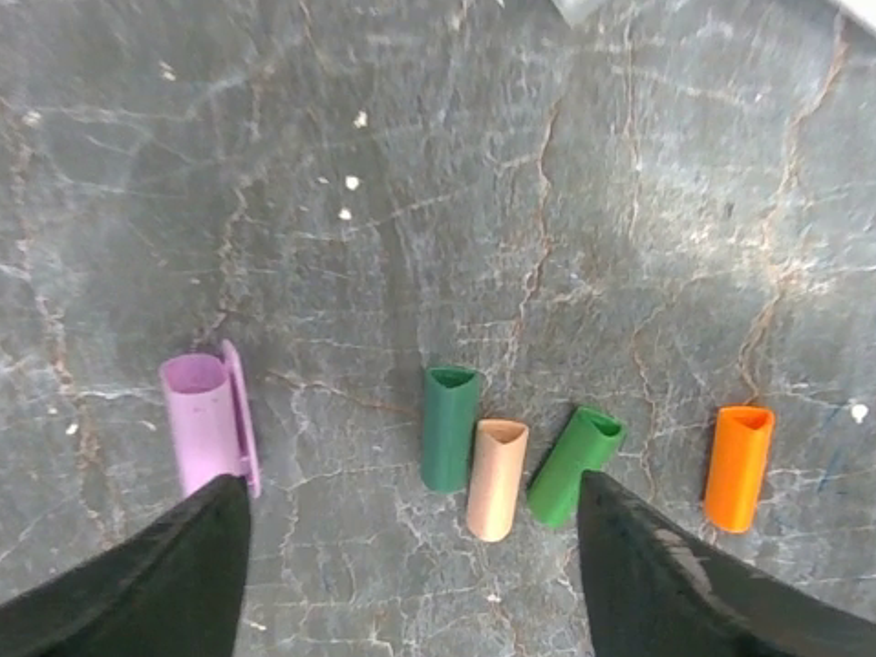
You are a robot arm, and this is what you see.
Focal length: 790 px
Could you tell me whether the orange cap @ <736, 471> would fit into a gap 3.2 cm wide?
yes

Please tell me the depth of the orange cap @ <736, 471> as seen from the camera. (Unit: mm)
The orange cap @ <736, 471> sits 190 mm from the camera.

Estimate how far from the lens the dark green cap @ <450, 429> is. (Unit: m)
The distance from the camera to the dark green cap @ <450, 429> is 0.190 m.

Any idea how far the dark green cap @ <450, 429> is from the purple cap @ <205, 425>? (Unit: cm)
The purple cap @ <205, 425> lies at a distance from the dark green cap @ <450, 429> of about 5.7 cm.

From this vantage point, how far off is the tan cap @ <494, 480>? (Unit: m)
Looking through the camera, the tan cap @ <494, 480> is about 0.194 m away.

